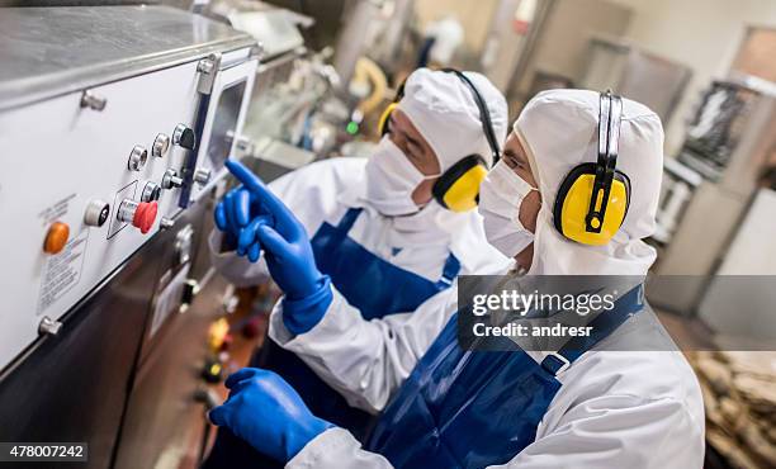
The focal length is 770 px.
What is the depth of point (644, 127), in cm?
94.1
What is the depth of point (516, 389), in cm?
97.5
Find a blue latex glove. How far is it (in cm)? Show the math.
Position in the image: (279, 250)
Opposite edges: (230, 160), (317, 322)
Size in pixels = √((317 - 230)² + (322 - 160)²) = 184 px
Real size ≈ 27.3 cm
Distance from the camera = focal length × real size / size in pixels = 770 × 27.3 / 184 = 114.2 cm
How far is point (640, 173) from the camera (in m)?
0.940
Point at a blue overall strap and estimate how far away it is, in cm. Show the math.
Position in the image: (597, 331)
Opposite edges: (547, 370), (643, 292)
Size in pixels = √((643 - 547)² + (370 - 292)²) = 124 px
Real size ≈ 15.4 cm
Distance from the camera = focal length × real size / size in pixels = 770 × 15.4 / 124 = 95.6 cm
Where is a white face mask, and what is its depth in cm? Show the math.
Position in the image: (505, 209)
Opposite edges: (498, 161), (510, 256)
Size in pixels = √((510 - 498)² + (256 - 161)²) = 96 px
Real size ≈ 12.9 cm
Distance from the camera = focal length × real size / size in pixels = 770 × 12.9 / 96 = 103.5 cm
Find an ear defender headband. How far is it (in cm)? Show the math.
Position in the image: (596, 186)
Opposite edges: (582, 244), (618, 96)
Size in pixels = √((618 - 582)² + (244 - 96)²) = 152 px
Real size ≈ 18.0 cm
Distance from the camera = focal length × real size / size in pixels = 770 × 18.0 / 152 = 91.2 cm
